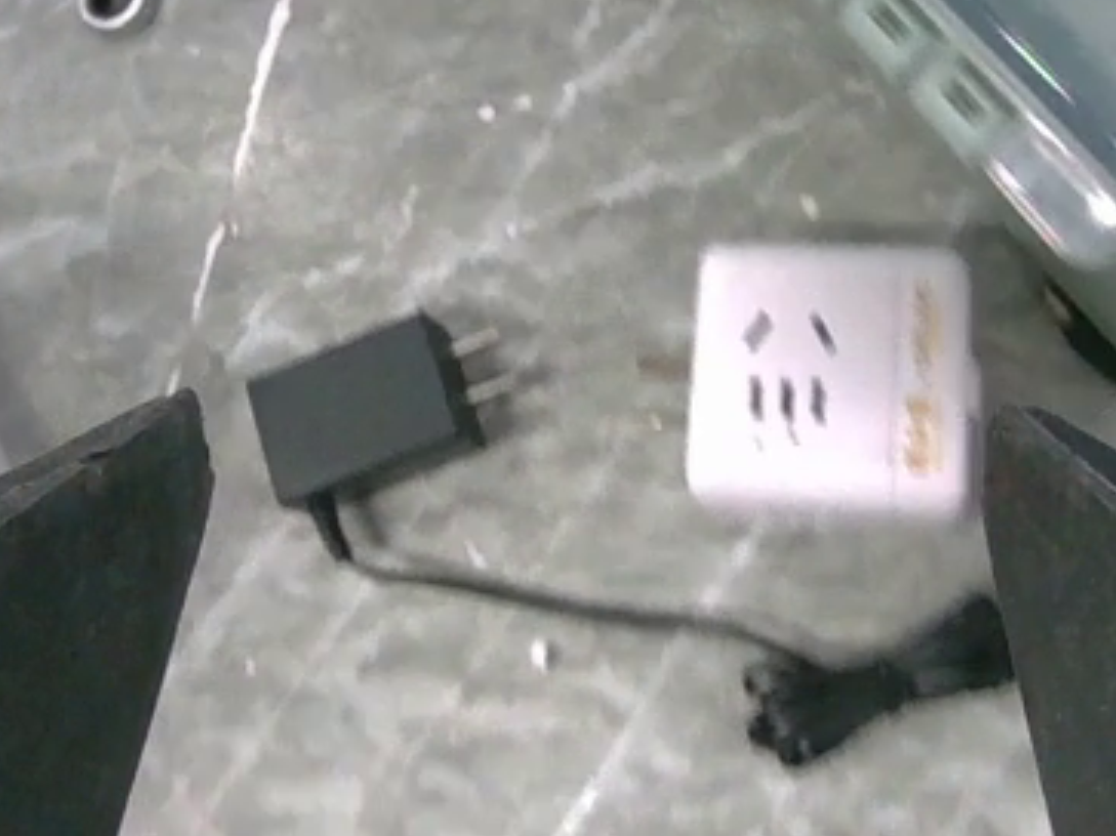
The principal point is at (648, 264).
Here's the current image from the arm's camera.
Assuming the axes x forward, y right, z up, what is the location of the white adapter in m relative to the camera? (0.276, 0.037, -0.024)
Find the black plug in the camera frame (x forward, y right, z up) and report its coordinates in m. (0.324, -0.068, -0.034)
